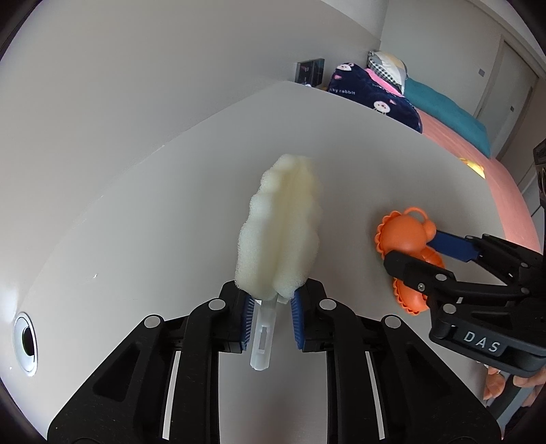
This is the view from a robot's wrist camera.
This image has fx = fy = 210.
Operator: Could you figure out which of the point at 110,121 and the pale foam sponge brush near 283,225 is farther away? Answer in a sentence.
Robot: Of the point at 110,121 and the pale foam sponge brush near 283,225, the one with the larger depth is the point at 110,121.
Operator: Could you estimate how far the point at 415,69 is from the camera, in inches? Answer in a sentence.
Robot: The distance between the lens and the point at 415,69 is 67.6 inches.
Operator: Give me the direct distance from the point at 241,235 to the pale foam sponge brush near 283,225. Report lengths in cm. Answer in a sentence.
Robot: As the crow flies, the point at 241,235 to the pale foam sponge brush near 283,225 is 2.0 centimetres.
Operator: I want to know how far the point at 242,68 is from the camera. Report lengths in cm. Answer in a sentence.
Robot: The point at 242,68 appears at a camera distance of 25.5 centimetres.
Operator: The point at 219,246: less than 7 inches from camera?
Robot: yes
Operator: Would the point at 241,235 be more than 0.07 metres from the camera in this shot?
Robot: yes
